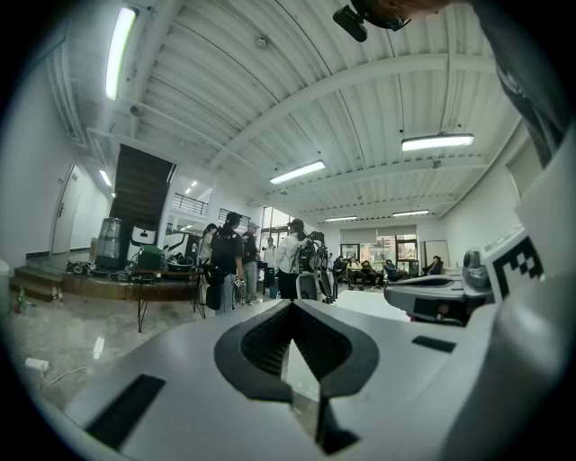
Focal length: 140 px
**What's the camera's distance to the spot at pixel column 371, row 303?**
1.34 m

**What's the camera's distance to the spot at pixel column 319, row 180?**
3.23 m

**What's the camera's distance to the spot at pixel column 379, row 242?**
4.97 m

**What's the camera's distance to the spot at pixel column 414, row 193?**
3.08 m

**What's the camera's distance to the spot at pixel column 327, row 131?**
1.84 m

